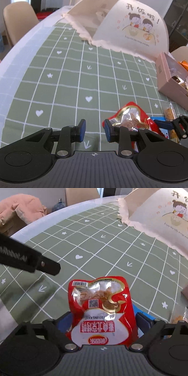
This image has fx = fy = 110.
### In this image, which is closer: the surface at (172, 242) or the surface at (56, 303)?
surface at (56, 303)

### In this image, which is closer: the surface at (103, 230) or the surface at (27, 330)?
surface at (27, 330)

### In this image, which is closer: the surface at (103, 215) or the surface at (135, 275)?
surface at (135, 275)

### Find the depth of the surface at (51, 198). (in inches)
59.7

